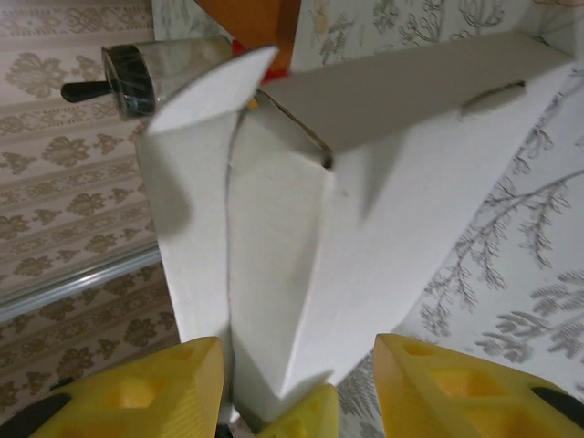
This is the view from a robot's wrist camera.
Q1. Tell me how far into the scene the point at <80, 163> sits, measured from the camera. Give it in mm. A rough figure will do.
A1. 625 mm

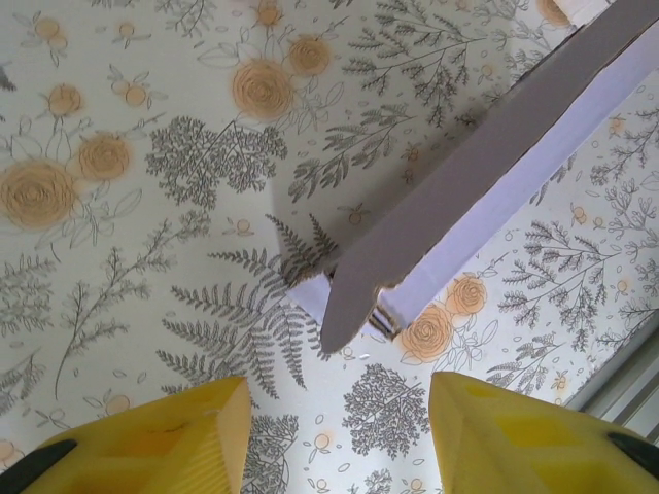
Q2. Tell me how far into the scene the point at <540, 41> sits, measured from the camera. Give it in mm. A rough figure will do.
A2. 323 mm

